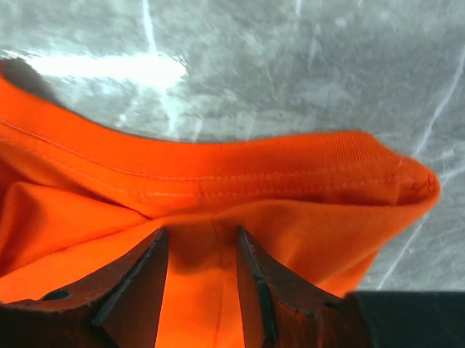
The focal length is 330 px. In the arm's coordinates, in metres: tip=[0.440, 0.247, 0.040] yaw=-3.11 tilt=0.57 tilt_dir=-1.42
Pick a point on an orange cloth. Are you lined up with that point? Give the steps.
Orange cloth: pixel (50, 192)
Going straight down, the gripper lands at: (202, 231)
Offset right in the image ≈ -0.072 m
Offset up in the image ≈ 0.018 m
Image right, in the arm's axes = (cos(yaw), sin(yaw)) = (cos(-3.11), sin(-3.11)) = (-1.000, -0.032)
Image up, in the arm's axes = (-sin(yaw), cos(yaw)) = (0.032, -1.000)
Move = offset right × image right + offset up × image up = -0.072 × (-1.000, -0.032) + 0.018 × (0.032, -1.000) = (0.073, -0.016) m
Goal = tip + move = (0.440, 0.247) + (0.073, -0.016) = (0.513, 0.231) m
Distance to move = √(0.073² + (-0.016)²) = 0.075 m
Lined up (within 0.02 m)? 0.075 ≥ 0.02, so no
